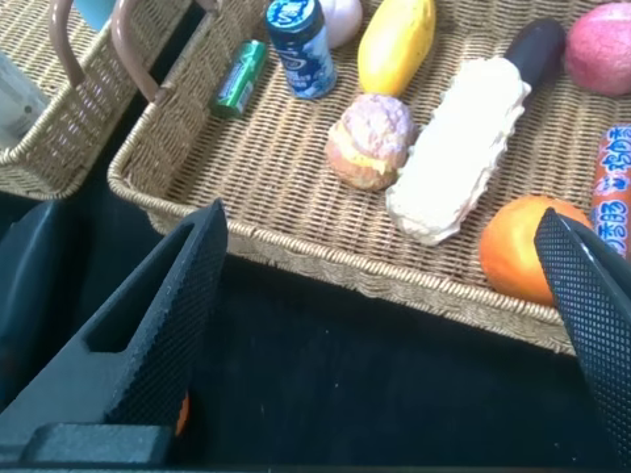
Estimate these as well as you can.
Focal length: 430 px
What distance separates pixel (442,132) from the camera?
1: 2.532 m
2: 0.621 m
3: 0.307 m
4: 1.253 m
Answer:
3
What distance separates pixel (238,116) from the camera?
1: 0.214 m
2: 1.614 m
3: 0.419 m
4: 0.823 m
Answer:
3
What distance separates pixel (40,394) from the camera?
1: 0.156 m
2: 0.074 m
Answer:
2
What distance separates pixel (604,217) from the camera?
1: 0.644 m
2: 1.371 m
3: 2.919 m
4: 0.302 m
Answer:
4
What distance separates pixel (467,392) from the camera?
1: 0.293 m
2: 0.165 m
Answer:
1
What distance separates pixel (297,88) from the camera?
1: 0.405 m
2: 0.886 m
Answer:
1
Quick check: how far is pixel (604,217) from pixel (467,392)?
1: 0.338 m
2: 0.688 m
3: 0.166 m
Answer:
3
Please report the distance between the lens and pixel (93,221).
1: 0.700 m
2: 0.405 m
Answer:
2
